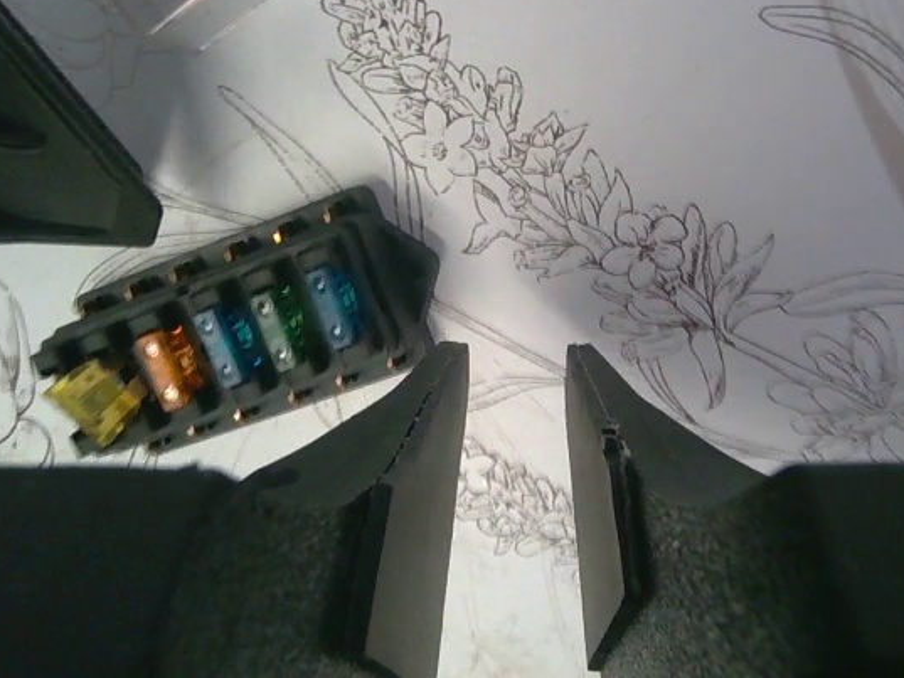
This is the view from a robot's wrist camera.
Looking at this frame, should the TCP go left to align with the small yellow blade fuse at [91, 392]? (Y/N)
Y
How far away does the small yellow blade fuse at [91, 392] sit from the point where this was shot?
0.160 m
